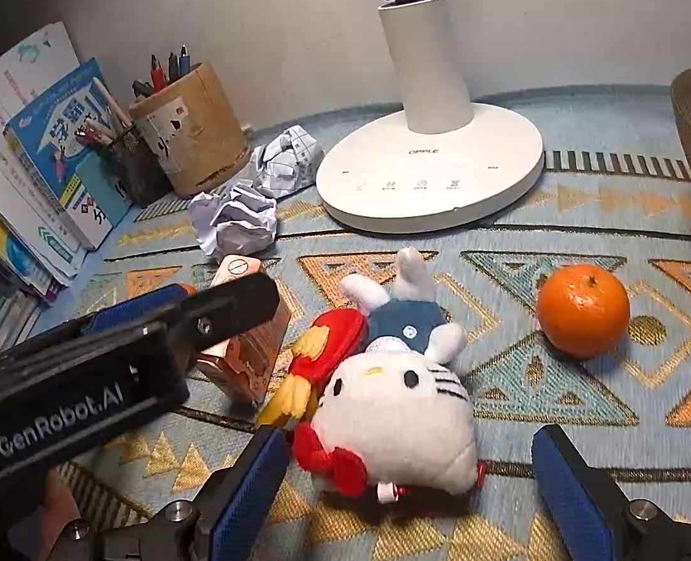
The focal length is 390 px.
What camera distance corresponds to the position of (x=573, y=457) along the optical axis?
0.272 ft

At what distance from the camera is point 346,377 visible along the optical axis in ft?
0.42

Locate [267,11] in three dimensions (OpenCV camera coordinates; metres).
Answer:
(-0.085, -0.259, 0.305)

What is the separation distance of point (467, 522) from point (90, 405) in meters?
0.12

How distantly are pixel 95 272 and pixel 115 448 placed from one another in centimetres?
25.7

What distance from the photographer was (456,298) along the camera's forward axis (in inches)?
7.13

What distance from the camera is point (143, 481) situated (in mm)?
172

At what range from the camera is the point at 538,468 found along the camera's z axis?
0.10 meters

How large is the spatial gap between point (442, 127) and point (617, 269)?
0.16m

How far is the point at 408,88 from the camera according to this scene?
9.98 inches

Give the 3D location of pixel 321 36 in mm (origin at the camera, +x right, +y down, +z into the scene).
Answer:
(-31, -228, 313)

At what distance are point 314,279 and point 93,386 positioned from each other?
160 millimetres

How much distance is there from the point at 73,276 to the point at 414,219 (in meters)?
0.44

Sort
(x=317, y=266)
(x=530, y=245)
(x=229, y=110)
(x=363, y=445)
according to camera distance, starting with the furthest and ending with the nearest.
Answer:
(x=229, y=110) > (x=317, y=266) > (x=530, y=245) > (x=363, y=445)

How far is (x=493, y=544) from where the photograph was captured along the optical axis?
103 mm

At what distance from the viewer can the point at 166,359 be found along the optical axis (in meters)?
0.09

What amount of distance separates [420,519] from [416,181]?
0.18 metres

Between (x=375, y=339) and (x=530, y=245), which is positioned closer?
(x=375, y=339)

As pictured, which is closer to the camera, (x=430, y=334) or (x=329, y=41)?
(x=430, y=334)

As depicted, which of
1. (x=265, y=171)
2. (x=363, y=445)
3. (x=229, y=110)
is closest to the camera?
(x=363, y=445)

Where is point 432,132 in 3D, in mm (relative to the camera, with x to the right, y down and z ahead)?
(60, -110, 268)

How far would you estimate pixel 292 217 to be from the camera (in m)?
0.28

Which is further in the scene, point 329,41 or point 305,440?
point 329,41
